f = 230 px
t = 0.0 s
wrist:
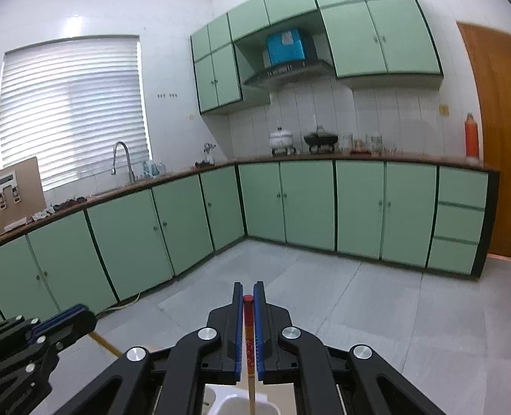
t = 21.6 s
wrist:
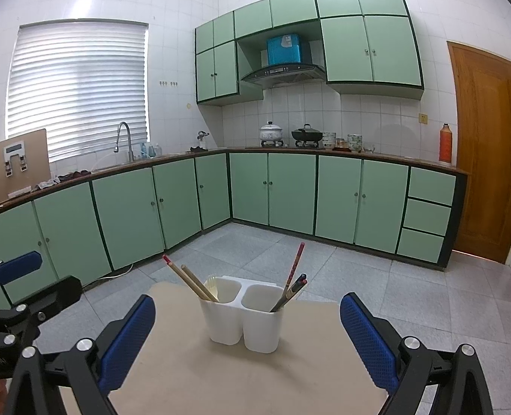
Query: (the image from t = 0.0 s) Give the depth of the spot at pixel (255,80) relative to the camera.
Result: 5.9 feet.
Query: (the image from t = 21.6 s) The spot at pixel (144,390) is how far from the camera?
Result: Estimated at 0.9 feet.
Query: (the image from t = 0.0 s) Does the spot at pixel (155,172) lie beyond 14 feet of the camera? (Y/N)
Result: N
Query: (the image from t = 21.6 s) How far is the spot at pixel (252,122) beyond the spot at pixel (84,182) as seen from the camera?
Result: 4.8 feet behind.
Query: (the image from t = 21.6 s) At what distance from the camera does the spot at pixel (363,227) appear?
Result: 5.5 feet, roughly.
